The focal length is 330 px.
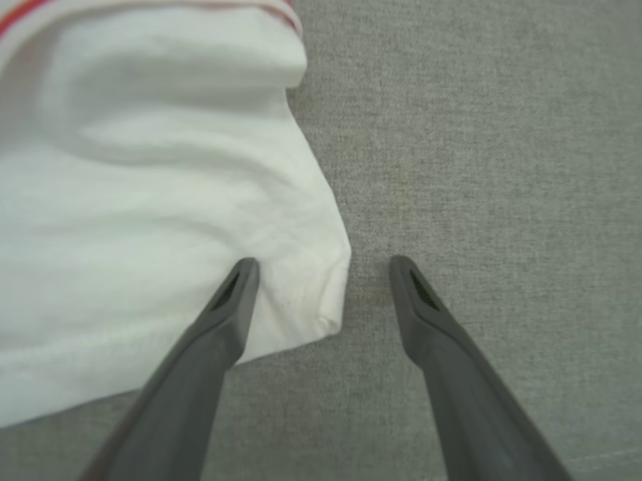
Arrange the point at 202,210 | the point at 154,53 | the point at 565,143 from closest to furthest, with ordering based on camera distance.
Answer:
the point at 154,53
the point at 202,210
the point at 565,143

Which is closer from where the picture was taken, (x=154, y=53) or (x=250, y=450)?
(x=154, y=53)

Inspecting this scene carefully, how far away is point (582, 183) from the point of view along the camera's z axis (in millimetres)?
118

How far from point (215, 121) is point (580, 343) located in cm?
13.7

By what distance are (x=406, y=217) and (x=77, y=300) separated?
0.097m

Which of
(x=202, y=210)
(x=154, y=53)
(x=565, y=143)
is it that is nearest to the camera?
(x=154, y=53)

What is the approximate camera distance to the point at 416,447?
101 millimetres

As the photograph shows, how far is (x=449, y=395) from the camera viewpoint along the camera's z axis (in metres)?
0.067

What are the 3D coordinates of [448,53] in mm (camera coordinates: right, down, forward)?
(45, -67, 117)

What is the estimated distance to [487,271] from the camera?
0.107m

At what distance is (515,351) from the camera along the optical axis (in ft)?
0.352

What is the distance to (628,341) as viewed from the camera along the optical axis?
0.115 meters

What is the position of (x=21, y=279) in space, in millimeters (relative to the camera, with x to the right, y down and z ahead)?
(-79, 10, 82)

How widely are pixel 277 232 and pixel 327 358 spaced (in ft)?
0.132

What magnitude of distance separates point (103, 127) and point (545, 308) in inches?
5.61

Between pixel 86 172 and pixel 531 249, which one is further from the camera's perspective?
pixel 531 249

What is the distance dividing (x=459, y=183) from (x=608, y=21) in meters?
0.114

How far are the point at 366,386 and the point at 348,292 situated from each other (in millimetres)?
29

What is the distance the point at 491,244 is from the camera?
10.8cm

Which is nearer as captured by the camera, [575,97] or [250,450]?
[250,450]

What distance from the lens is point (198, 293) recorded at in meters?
0.093

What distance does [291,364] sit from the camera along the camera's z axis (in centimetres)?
9.6

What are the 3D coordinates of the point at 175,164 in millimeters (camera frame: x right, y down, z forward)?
(-41, -21, 91)
